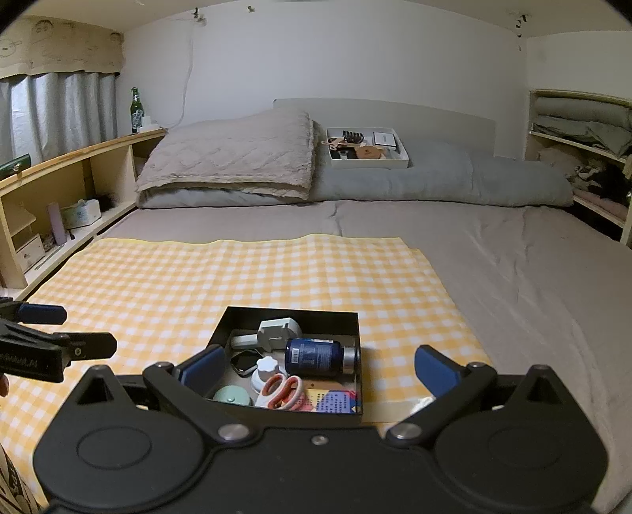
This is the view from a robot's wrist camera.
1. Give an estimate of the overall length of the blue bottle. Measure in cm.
10.5 centimeters
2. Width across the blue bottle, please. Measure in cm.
5.4 centimeters
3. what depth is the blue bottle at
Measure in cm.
41.1 centimeters
